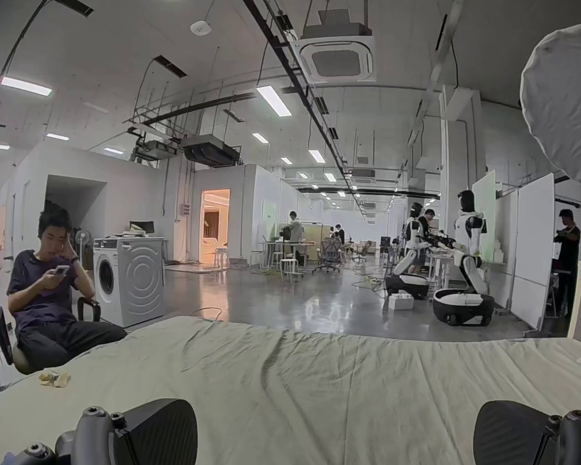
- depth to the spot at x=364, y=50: 2.7m
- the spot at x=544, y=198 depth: 1.9m
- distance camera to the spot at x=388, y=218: 7.0m
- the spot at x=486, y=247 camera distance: 3.0m
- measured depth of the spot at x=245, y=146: 7.8m
